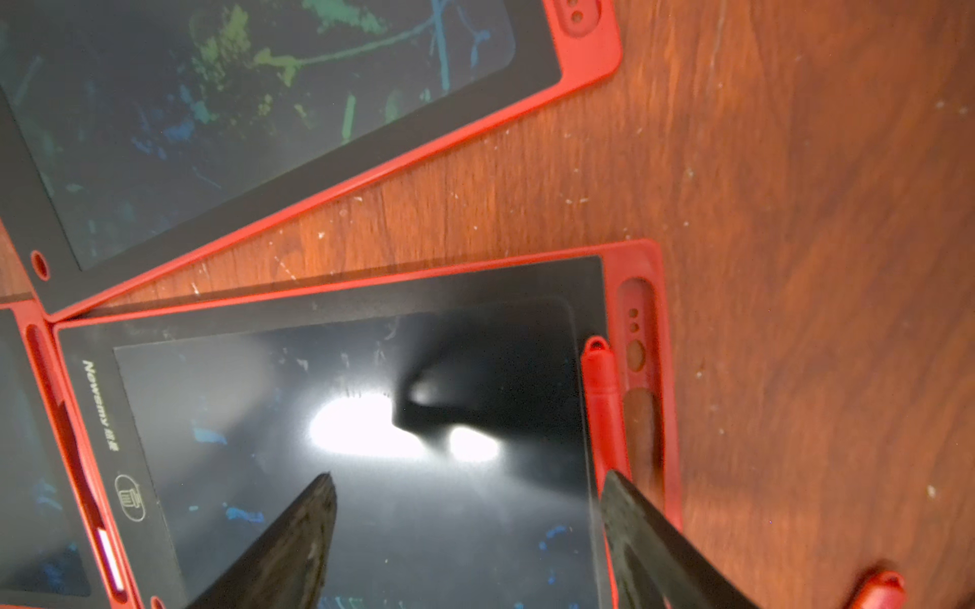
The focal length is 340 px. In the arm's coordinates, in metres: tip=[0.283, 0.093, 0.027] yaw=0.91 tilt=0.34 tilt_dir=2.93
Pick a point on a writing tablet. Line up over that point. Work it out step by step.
Writing tablet: at (237, 395)
Spot straight below the gripper: (484, 458)
Gap right in the picture ≈ -0.089 m
Gap up in the picture ≈ 0.014 m
Picture right, in the arm's axes = (cos(yaw), sin(yaw)) = (cos(0.91), sin(0.91)) = (0.614, 0.790)
Picture up, in the arm's axes = (-sin(yaw), cos(yaw)) = (-0.790, 0.614)
Move = gap right · picture right + gap up · picture up = -0.089 · (0.614, 0.790) + 0.014 · (-0.790, 0.614) = (-0.066, -0.062) m
Target = tip + move = (0.283, 0.093) + (-0.066, -0.062) = (0.217, 0.031) m
Length of the move = √((-0.066)² + (-0.062)²) = 0.091 m
Lined up before the move (within 0.02 m)? 0.091 ≥ 0.02, so no
